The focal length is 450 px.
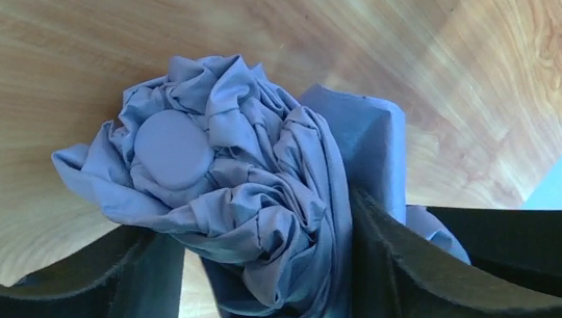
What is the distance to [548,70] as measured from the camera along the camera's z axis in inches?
14.30

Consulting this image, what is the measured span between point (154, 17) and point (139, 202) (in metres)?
0.045

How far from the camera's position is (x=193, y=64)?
10.6 centimetres

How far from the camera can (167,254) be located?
87mm

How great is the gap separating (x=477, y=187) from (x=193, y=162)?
387mm

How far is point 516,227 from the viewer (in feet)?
0.446

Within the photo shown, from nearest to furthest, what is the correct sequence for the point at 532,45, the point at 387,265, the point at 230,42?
1. the point at 387,265
2. the point at 230,42
3. the point at 532,45

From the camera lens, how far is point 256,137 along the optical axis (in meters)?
0.107

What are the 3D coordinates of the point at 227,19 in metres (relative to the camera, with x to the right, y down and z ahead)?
(-0.015, -0.039, 0.123)

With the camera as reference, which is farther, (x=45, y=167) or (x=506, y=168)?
(x=506, y=168)

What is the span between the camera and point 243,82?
10.8 cm

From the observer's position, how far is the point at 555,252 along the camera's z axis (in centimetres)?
12.5

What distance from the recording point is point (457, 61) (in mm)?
238

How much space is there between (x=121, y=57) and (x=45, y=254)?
64 millimetres

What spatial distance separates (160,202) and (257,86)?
0.036 meters

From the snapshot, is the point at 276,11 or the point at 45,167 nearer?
the point at 45,167

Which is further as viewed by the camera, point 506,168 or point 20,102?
point 506,168

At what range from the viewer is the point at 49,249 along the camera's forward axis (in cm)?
13.0

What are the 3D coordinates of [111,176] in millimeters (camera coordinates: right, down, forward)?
(-39, 4, 102)

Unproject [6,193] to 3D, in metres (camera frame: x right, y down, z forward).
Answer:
(-0.068, 0.009, 0.110)

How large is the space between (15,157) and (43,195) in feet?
0.051

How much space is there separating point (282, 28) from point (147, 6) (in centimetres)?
4.8

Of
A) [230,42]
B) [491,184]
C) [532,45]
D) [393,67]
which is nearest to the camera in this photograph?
[230,42]
